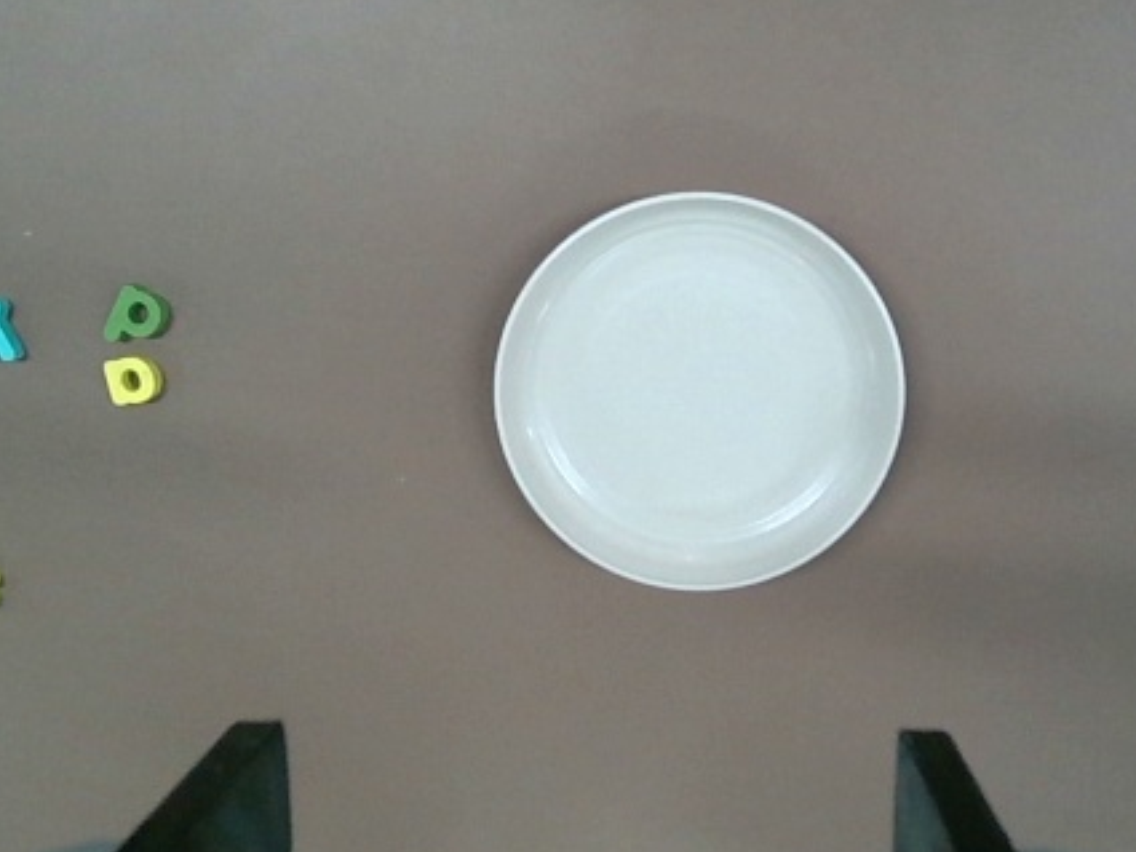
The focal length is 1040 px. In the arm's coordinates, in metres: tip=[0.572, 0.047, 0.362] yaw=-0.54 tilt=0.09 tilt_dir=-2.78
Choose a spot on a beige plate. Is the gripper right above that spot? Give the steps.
Beige plate: at (696, 391)
Where the gripper would land: (679, 361)
Error right in the picture ~ 0.008 m
Error up in the picture ~ -0.015 m
Picture right, in the arm's axes = (cos(yaw), sin(yaw)) = (cos(-0.54), sin(-0.54)) = (0.858, -0.514)
Picture up, in the arm's axes = (-sin(yaw), cos(yaw)) = (0.514, 0.858)
Move = error right * picture right + error up * picture up = 0.008 * (0.858, -0.514) + (-0.015) * (0.514, 0.858) = (-0.001, -0.017) m
New position = tip + move = (0.572, 0.047) + (-0.001, -0.017) = (0.571, 0.030) m
Distance to move = sqrt((-0.001)**2 + (-0.017)**2) = 0.017 m
Lined up (within 0.02 m)? 0.017 < 0.02, so yes
